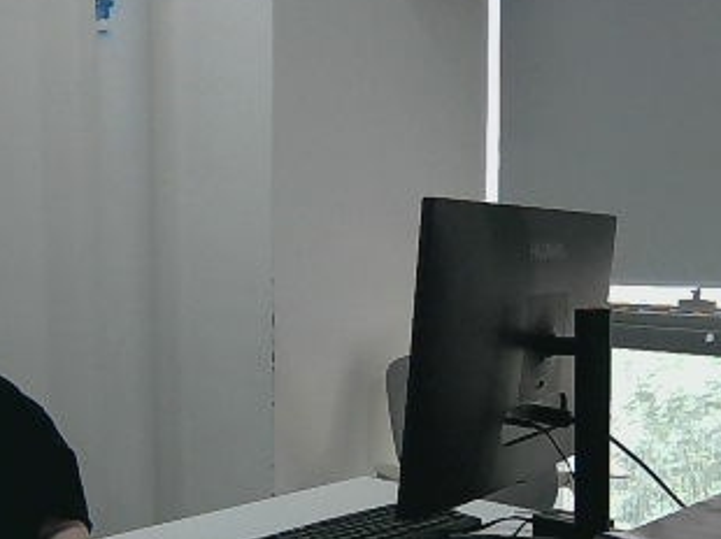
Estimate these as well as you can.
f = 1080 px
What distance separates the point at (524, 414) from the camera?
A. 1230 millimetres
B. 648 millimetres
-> A.
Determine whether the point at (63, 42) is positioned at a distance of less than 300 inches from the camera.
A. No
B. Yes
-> B.
